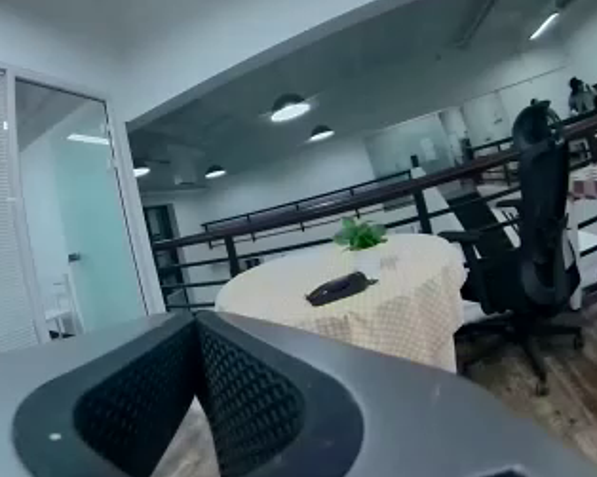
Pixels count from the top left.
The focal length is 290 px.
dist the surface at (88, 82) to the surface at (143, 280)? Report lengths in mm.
Close to 1763 millimetres.
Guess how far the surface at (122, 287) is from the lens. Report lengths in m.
Roughly 2.081 metres.
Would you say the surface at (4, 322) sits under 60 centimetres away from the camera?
no
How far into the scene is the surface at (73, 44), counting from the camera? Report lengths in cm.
The depth is 149.5 centimetres.
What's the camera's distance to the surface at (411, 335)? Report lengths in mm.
879 millimetres, roughly.
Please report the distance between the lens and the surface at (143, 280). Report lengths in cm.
Somewhere near 211.0 centimetres.
